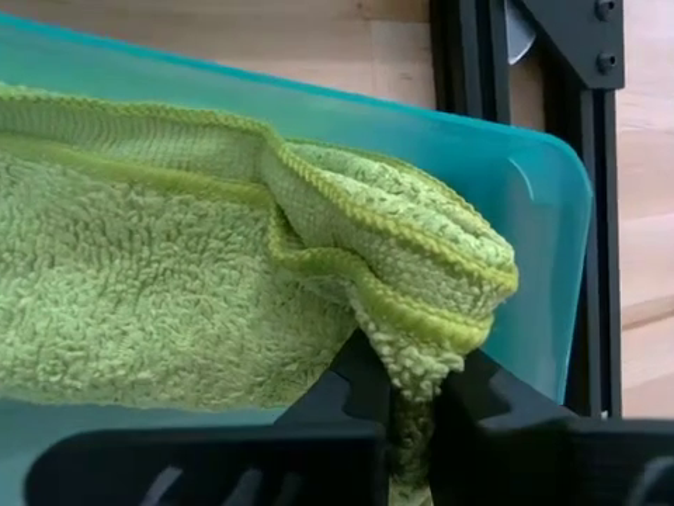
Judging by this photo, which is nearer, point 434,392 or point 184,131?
point 434,392

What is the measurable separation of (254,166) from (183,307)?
0.123 feet

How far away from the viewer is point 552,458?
0.038 m

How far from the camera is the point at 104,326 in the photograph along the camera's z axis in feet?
0.347

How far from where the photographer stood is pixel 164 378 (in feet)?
0.352

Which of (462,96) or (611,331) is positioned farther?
(611,331)

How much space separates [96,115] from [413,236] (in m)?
0.077

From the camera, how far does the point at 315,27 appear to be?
161 mm

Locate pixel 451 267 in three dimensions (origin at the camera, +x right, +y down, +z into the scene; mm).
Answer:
(21, 3, 80)

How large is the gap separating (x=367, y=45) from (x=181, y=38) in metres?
0.065

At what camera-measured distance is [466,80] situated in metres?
0.163

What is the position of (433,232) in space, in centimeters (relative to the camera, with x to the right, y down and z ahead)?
(1.8, -0.4, 8.2)

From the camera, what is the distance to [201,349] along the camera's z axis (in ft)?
0.356

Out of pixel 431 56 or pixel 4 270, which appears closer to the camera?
pixel 4 270

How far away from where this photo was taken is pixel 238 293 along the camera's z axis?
0.110 metres

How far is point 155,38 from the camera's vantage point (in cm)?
14.4

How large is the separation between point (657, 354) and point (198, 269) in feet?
0.788

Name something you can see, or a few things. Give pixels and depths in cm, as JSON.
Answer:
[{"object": "lime green towel", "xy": [423, 338], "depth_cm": 7.7}]
